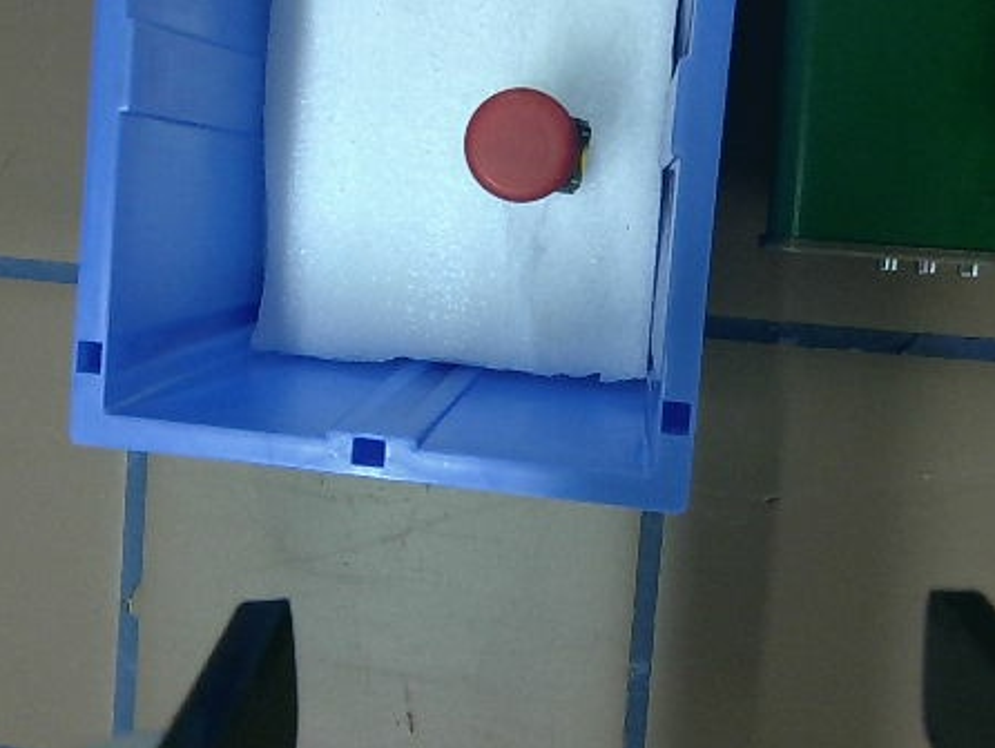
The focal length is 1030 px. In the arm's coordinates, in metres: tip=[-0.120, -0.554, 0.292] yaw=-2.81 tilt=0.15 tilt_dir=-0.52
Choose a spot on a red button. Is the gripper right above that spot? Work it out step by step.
Red button: pixel (523, 137)
Where the gripper would land: (620, 390)
Error right in the image ≈ -0.029 m
Error up in the image ≈ 0.095 m
Image right, in the arm's axes = (cos(yaw), sin(yaw)) = (cos(-2.81), sin(-2.81)) = (-0.946, -0.326)
Image up, in the arm's axes = (-sin(yaw), cos(yaw)) = (0.326, -0.946)
Move = error right * image right + error up * image up = -0.029 * (-0.946, -0.326) + 0.095 * (0.326, -0.946) = (0.058, -0.080) m
New position = tip + move = (-0.120, -0.554) + (0.058, -0.080) = (-0.062, -0.634) m
Distance to move = sqrt(0.058^2 + (-0.080)^2) = 0.099 m
Lined up (within 0.02 m)? 0.099 >= 0.02, so no
